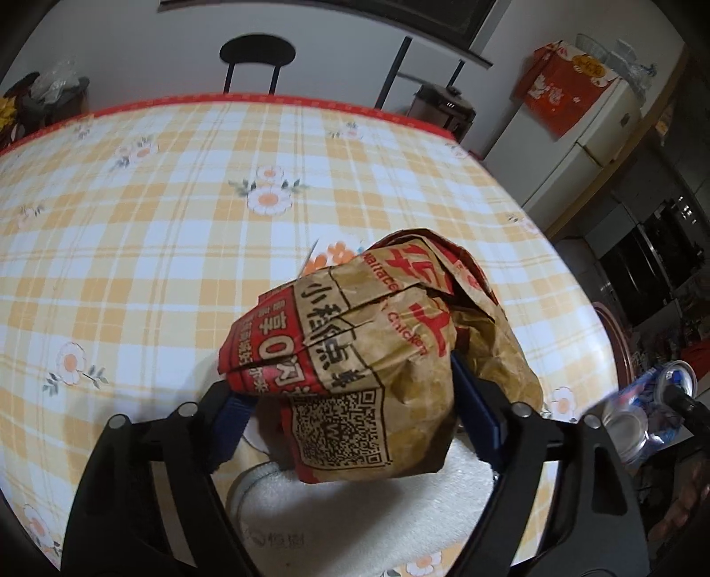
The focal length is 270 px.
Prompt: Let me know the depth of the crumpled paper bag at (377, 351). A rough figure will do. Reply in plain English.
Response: The crumpled paper bag at (377, 351) has a depth from the camera of 3 inches.

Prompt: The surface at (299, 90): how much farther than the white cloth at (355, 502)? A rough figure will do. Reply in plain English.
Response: Relative to the white cloth at (355, 502), the surface at (299, 90) is further back by 35 inches.

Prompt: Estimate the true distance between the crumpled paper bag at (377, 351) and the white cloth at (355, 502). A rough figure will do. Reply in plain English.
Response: The white cloth at (355, 502) lies at a distance from the crumpled paper bag at (377, 351) of about 4 inches.

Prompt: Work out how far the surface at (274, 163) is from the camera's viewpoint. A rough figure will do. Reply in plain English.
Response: The surface at (274, 163) has a depth from the camera of 10 inches.

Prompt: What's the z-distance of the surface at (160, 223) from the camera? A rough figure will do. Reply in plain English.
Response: From the lens, the surface at (160, 223) is about 7 inches away.

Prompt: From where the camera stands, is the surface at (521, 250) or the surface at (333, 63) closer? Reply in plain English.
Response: Of the surface at (333, 63) and the surface at (521, 250), the one nearer the lens is the surface at (521, 250).

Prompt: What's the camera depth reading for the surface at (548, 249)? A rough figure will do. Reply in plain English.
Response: The distance from the camera to the surface at (548, 249) is 11 inches.

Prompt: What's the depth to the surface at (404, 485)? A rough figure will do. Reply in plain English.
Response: In this image, the depth of the surface at (404, 485) is roughly 5 inches.

